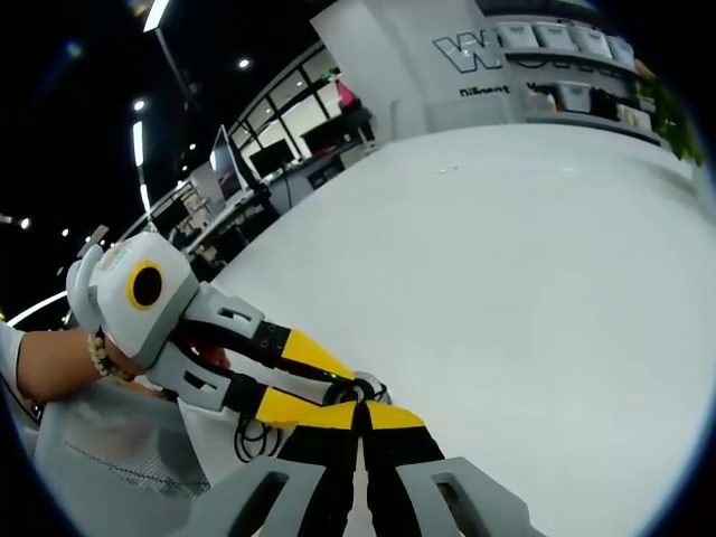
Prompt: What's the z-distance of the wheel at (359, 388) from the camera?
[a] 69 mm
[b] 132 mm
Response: b

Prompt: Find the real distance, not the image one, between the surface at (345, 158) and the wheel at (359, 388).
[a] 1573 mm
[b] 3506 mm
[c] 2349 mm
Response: c

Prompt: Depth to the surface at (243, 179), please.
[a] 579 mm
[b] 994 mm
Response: a

